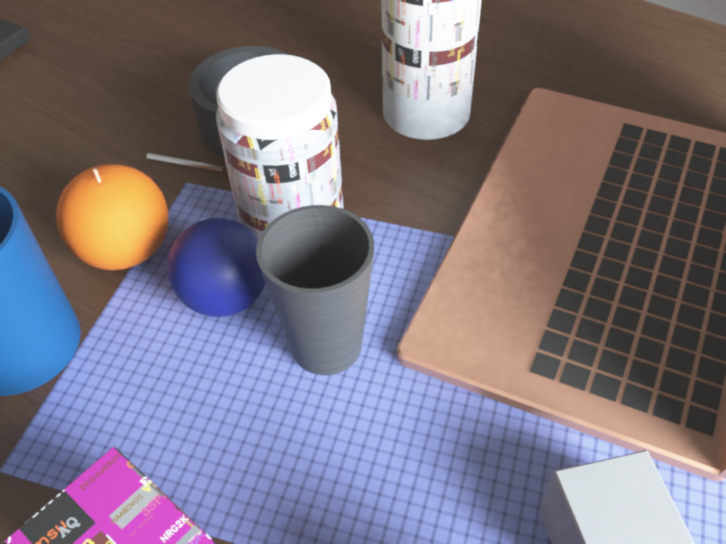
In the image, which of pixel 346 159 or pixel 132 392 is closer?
pixel 132 392

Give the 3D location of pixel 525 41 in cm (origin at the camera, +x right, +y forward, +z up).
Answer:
(15.5, 73.5, 22.1)

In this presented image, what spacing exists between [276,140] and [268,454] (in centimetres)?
19.6

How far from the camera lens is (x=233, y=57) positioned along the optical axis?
0.654 metres

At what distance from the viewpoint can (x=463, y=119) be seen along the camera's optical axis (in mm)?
649

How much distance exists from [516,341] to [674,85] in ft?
1.090

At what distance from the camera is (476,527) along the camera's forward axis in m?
0.433

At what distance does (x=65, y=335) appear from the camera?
0.502 metres

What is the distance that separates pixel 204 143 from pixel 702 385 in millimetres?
424

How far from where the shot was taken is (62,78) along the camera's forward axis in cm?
71.7

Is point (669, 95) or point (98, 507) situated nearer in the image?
point (98, 507)

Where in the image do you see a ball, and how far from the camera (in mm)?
(215, 267), 485 mm

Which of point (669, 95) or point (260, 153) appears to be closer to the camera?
point (260, 153)

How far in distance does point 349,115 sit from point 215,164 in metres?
0.125

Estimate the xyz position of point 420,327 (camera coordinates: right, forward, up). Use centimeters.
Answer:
(3.8, 50.8, -3.7)

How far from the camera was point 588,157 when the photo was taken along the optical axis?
609 millimetres

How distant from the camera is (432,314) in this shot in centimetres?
51.4

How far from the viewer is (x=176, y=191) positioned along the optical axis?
615 millimetres
